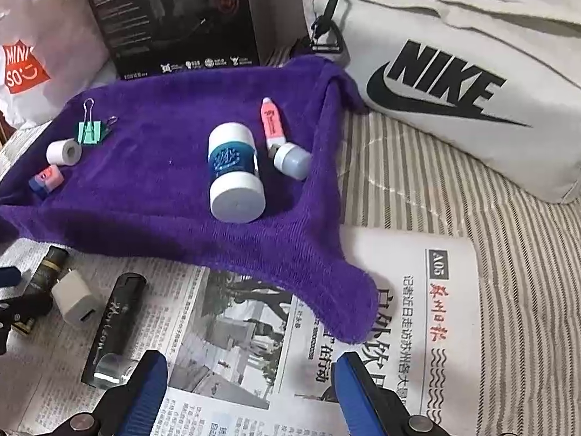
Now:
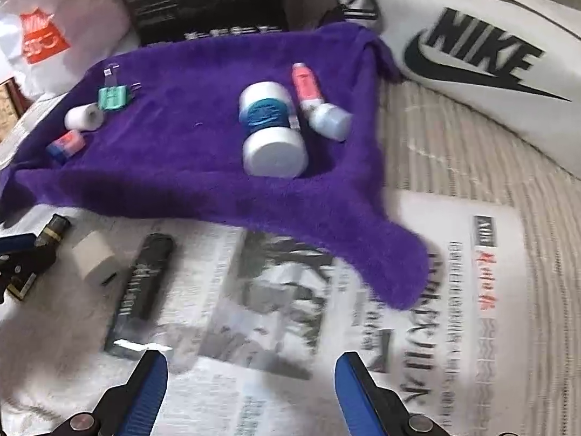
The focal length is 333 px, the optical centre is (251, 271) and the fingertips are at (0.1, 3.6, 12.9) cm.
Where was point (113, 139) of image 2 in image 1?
[91, 175]
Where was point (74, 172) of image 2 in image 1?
[54, 209]
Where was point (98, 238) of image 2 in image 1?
[77, 275]
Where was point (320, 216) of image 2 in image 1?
[278, 257]
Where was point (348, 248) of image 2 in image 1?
[303, 287]
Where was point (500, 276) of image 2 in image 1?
[452, 308]
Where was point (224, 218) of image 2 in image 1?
[190, 258]
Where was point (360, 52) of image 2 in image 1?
[325, 87]
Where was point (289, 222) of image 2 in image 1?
[250, 263]
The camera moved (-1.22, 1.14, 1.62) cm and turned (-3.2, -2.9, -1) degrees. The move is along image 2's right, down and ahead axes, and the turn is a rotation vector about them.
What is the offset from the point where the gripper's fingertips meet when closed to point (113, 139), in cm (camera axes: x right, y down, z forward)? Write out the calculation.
Match in image 1: (91, 175)
Lens distortion: too large to triangulate
Estimated depth ~ 28.0 cm
Right of the camera ~ -13.2 cm
Down from the camera ~ -12.6 cm
Offset = (right, down, depth) - fingertips = (-13.2, -12.6, 28.0) - (0.1, 3.6, 12.9) = (-13.3, -16.2, 15.1) cm
Is that point where the fingertips would close? no
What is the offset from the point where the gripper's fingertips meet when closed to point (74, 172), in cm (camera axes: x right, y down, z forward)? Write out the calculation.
Match in image 1: (54, 209)
Lens distortion: too large to triangulate
Estimated depth ~ 21.4 cm
Right of the camera ~ -13.1 cm
Down from the camera ~ -7.4 cm
Offset = (right, down, depth) - fingertips = (-13.1, -7.4, 21.4) - (0.1, 3.6, 12.9) = (-13.2, -11.0, 8.5) cm
Is that point where the fingertips would close? no
